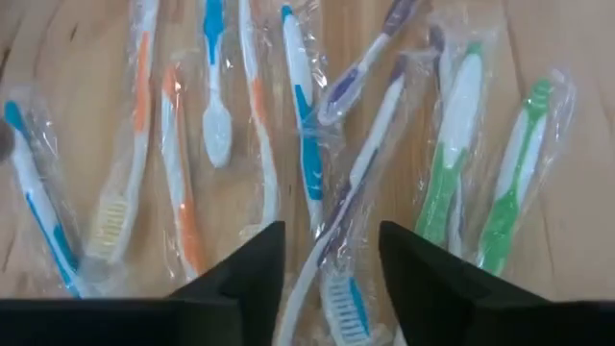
> Tap the orange-and-white toothbrush at (246, 24) on its side farthest from the green toothbrush at (520, 161). Does it scoot right or left as the camera sees it?
A. left B. right
B.
> Sorting the orange-and-white toothbrush at (246, 24) and the green toothbrush at (520, 161) by pixel row counted from the top, largest first, which ends up first in the list: the green toothbrush at (520, 161) or the orange-and-white toothbrush at (246, 24)?
A. the orange-and-white toothbrush B. the green toothbrush
B.
> Which direction should the purple-accented toothbrush at (342, 94) be nudged, left or right, to bring it sideways toward the orange-and-white toothbrush at (246, 24) in the picture?
A. right B. left
B.
> If I poke the right side of the purple-accented toothbrush at (342, 94), as seen in the image, does it move closer to the green toothbrush at (520, 161)?
A. no B. yes
A.
